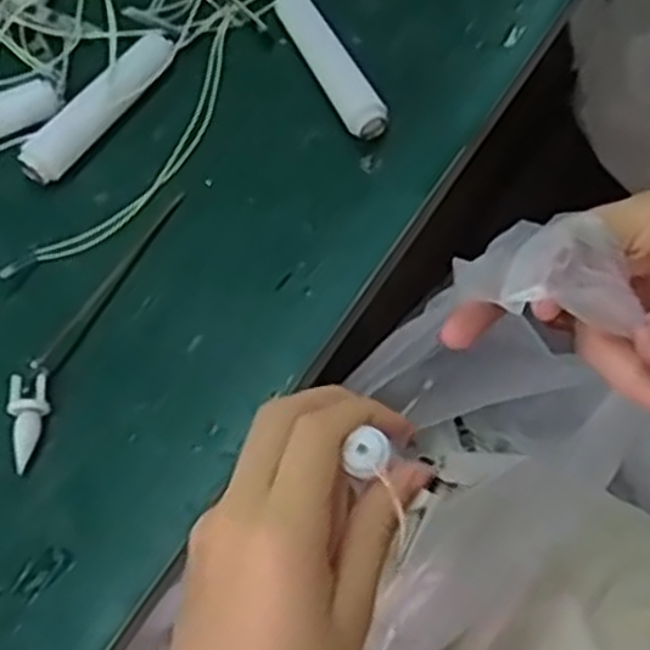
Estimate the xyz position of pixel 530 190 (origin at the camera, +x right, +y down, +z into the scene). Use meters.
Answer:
(0.204, -0.134, 0.889)

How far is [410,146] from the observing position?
425 mm

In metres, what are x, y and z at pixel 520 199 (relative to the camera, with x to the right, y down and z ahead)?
(0.194, -0.125, 0.888)

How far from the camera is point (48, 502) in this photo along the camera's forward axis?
0.36 m

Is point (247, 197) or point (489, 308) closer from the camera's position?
point (489, 308)

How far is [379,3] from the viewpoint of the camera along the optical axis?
460mm

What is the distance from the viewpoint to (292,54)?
1.467ft

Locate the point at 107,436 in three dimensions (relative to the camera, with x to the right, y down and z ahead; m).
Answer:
(-0.086, 0.045, 0.369)

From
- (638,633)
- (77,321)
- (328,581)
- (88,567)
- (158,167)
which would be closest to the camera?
(328,581)

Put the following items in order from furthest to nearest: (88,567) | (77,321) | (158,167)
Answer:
(158,167) > (77,321) > (88,567)

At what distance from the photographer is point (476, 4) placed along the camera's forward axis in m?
0.46

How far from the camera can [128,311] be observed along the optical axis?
392 millimetres

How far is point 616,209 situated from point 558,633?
0.912 feet

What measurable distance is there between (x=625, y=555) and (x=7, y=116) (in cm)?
41.1

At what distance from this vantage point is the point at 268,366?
38.0 cm

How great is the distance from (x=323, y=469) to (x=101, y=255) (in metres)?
0.17

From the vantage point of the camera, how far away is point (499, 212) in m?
0.89

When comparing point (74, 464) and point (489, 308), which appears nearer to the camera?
point (489, 308)

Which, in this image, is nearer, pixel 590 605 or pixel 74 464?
pixel 74 464

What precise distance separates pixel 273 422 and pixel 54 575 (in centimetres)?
11.1

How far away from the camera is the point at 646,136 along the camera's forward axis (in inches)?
28.53

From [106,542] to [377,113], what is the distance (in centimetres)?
21.8

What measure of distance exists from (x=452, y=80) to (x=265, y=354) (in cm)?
16.9
